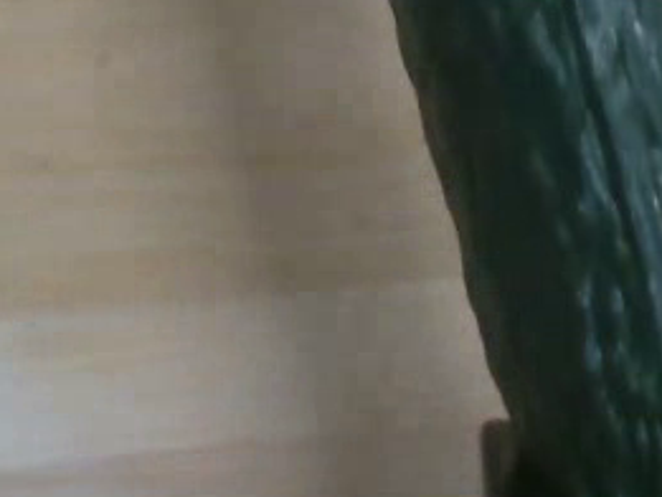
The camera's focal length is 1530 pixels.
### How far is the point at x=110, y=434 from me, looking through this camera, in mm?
238 mm

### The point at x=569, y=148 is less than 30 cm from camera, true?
yes

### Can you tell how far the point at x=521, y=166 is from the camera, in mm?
156 mm

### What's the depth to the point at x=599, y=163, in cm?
15.3 cm

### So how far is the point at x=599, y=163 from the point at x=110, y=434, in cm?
11.1 cm

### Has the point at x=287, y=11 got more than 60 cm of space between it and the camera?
no

